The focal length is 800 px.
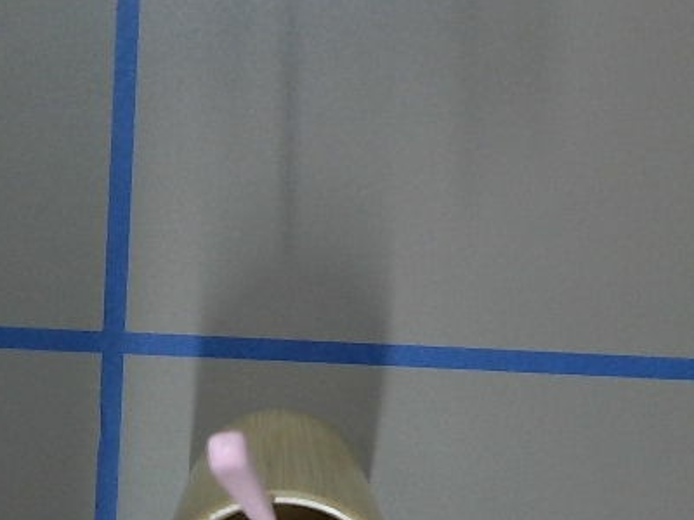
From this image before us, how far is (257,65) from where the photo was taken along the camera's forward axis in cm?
35.6

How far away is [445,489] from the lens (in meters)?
0.369

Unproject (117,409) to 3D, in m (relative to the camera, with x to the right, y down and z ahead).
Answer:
(-0.104, 0.068, 0.354)

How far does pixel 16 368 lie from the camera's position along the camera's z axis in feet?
1.148

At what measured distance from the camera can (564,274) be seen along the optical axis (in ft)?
1.215

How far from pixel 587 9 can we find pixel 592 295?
0.417 ft

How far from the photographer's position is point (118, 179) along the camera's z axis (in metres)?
0.352

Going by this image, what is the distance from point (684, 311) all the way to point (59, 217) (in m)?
0.285

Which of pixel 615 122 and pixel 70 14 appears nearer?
pixel 70 14

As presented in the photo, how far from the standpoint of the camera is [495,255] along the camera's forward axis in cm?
36.8

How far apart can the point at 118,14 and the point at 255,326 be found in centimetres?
15.1

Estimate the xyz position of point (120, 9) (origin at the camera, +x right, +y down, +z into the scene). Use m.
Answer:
(-0.099, -0.110, 0.350)

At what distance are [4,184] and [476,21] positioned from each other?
22.1cm

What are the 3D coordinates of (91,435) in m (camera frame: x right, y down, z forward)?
(-0.116, 0.080, 0.353)

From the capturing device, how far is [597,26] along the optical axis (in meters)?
0.369

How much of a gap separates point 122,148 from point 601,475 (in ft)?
0.864

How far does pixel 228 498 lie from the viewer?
0.780 feet

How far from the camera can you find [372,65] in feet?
1.182

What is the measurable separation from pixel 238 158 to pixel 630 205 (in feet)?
0.581
